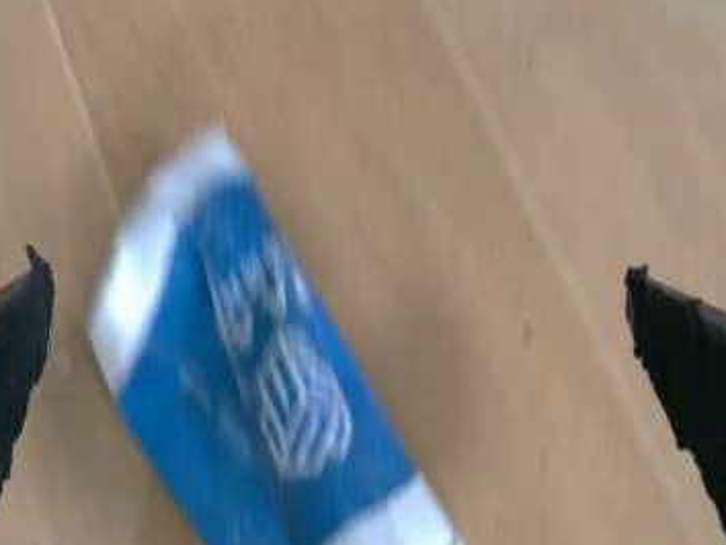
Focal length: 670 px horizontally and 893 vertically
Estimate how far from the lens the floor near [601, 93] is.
The camera is 292 mm from the floor near [601, 93].
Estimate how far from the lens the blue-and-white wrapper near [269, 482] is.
The camera is 196 mm from the blue-and-white wrapper near [269, 482].
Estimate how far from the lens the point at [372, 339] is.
The camera is 248 mm from the point at [372, 339].
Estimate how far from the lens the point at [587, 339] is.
The camera is 265 mm from the point at [587, 339].
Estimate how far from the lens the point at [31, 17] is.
The camera is 251 mm from the point at [31, 17].
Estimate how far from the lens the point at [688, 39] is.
The camera is 307 mm from the point at [688, 39].
